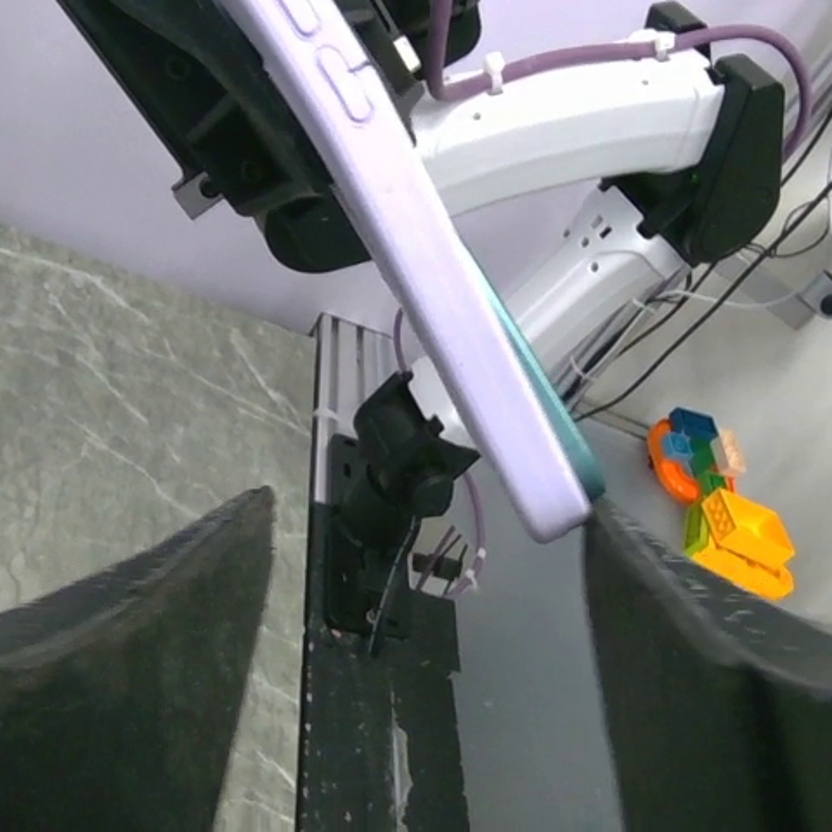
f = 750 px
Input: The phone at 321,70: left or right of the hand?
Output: Left
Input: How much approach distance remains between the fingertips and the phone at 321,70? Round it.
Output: 3 cm
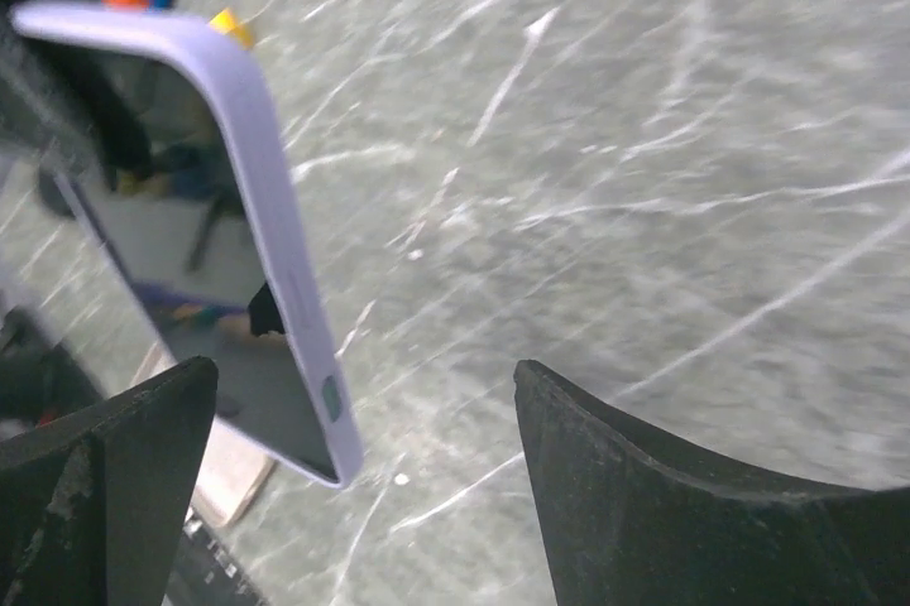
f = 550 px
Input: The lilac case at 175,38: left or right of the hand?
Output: Left
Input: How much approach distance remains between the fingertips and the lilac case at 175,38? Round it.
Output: 1 cm
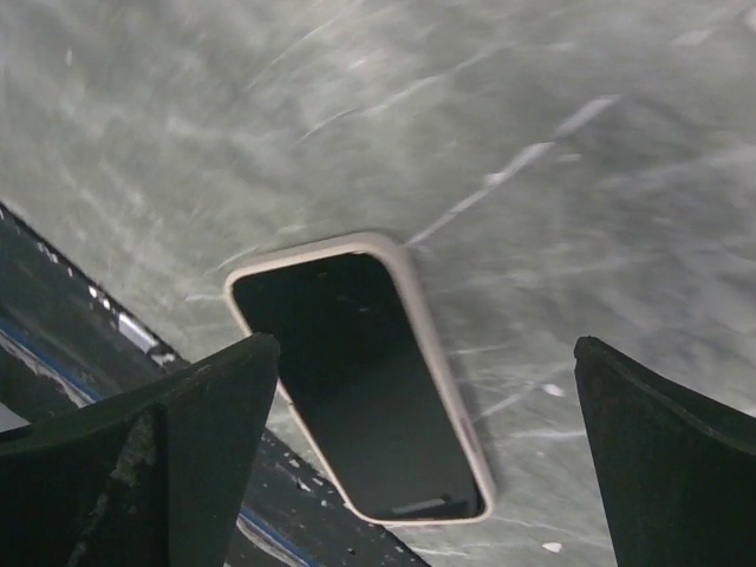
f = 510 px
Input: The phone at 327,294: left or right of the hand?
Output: Left
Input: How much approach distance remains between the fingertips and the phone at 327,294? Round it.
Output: 4 cm
